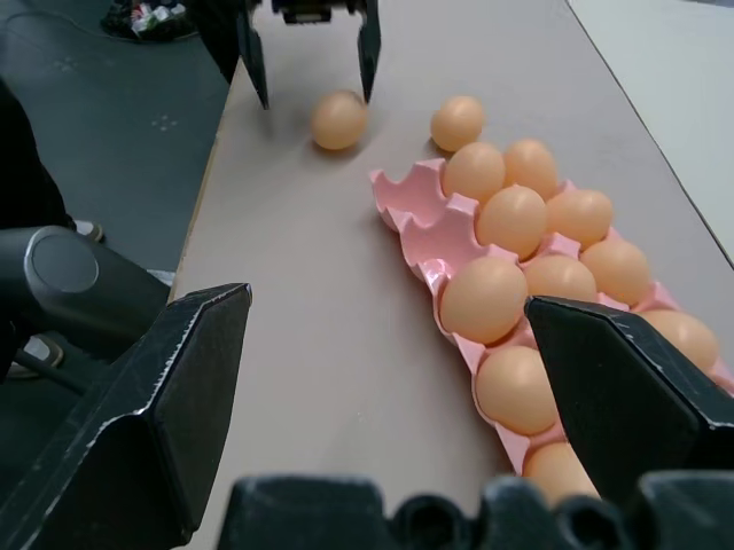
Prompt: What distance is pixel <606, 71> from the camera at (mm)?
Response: about 472 mm

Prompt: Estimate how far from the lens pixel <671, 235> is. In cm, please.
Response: about 32.7 cm

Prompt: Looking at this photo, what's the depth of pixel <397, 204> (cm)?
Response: about 30.3 cm

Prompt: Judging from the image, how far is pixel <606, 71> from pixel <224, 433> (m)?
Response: about 0.538 m

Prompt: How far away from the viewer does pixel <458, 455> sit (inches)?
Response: about 8.5 in

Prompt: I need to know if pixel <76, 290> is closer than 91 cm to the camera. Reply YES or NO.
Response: YES

